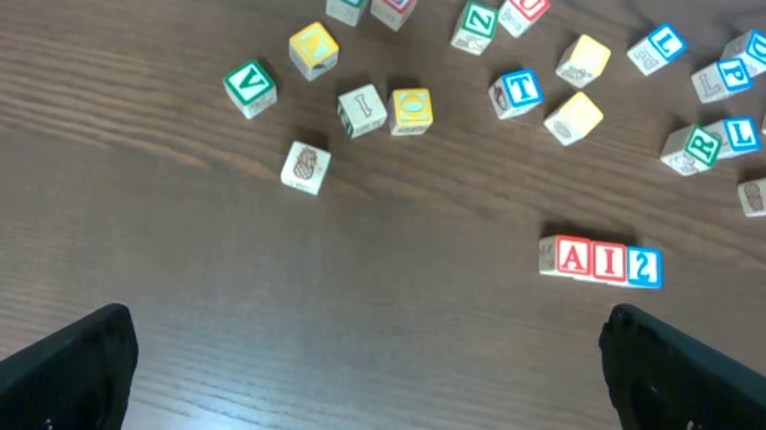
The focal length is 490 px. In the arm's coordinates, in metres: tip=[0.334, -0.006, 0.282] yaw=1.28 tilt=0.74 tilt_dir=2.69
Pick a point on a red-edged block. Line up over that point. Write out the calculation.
Red-edged block: at (608, 253)
Where the gripper would land: (306, 306)
Offset right in the picture ≈ 0.234 m
Offset up in the picture ≈ 0.041 m
Picture right, in the arm's axes = (cos(yaw), sin(yaw)) = (cos(1.28), sin(1.28)) = (0.287, 0.958)
Picture up, in the arm's axes = (-sin(yaw), cos(yaw)) = (-0.958, 0.287)
Move = offset right × picture right + offset up × picture up = 0.234 × (0.287, 0.958) + 0.041 × (-0.958, 0.287) = (0.028, 0.236) m
Goal = tip + move = (0.334, -0.006) + (0.028, 0.236) = (0.362, 0.230) m
Distance to move = √(0.028² + 0.236²) = 0.238 m
Lined up before moving (within 0.02 m)? 0.238 ≥ 0.02, so no
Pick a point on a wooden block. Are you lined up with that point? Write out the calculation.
Wooden block: at (312, 48)
Where the gripper would land: (306, 306)
Offset right in the picture ≈ -0.004 m
Offset up in the picture ≈ 0.199 m
Picture right, in the arm's axes = (cos(yaw), sin(yaw)) = (cos(1.28), sin(1.28)) = (0.287, 0.958)
Picture up, in the arm's axes = (-sin(yaw), cos(yaw)) = (-0.958, 0.287)
Move = offset right × picture right + offset up × picture up = -0.004 × (0.287, 0.958) + 0.199 × (-0.958, 0.287) = (-0.192, 0.053) m
Goal = tip + move = (0.334, -0.006) + (-0.192, 0.053) = (0.142, 0.047) m
Distance to move = √((-0.192)² + 0.053²) = 0.199 m
Lined up (within 0.02 m)? 0.199 ≥ 0.02, so no
